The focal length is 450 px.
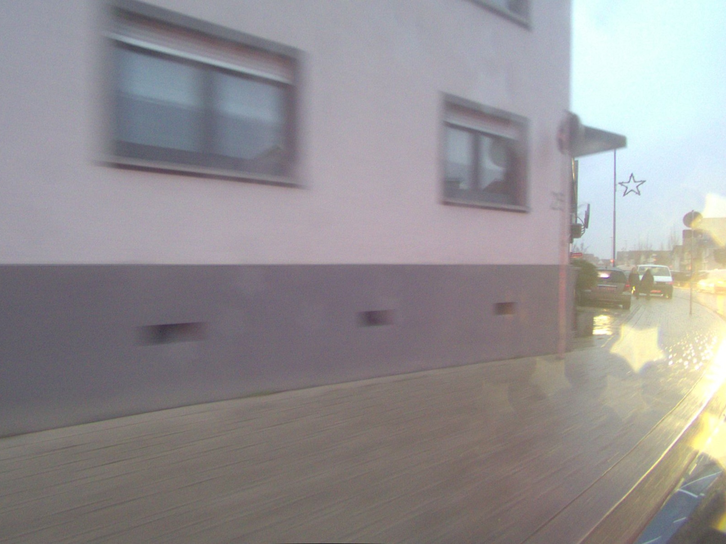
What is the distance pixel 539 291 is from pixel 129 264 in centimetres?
596

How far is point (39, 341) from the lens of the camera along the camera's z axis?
132 inches

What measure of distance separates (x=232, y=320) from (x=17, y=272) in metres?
1.78

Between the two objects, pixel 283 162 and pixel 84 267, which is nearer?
pixel 84 267

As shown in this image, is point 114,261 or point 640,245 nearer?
point 114,261

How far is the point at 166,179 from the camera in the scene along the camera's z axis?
3.99 metres

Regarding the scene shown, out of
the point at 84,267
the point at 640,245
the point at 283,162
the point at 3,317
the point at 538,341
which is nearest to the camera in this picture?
the point at 3,317

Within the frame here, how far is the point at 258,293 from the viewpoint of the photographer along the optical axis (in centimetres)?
446

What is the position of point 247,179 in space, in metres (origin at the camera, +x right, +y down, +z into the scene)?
(-1.16, -0.89, 4.44)

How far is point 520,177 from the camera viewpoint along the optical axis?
723 centimetres

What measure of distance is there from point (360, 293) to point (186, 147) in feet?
7.84

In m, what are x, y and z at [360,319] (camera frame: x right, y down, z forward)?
(-0.04, 0.52, 5.21)

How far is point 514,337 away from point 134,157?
564 centimetres

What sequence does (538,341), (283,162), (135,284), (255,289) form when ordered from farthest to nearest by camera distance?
1. (538,341)
2. (283,162)
3. (255,289)
4. (135,284)

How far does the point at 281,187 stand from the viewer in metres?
4.67

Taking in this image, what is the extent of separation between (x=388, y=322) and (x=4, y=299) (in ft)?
12.5

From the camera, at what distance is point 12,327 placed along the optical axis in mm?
3273

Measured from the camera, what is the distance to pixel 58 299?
3.45m

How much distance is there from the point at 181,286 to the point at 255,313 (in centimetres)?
77

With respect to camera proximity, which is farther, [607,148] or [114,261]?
[607,148]

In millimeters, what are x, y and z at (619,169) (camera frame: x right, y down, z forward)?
(14362, -5548, 26396)

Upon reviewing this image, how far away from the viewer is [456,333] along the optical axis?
243 inches

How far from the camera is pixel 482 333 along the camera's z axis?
648cm
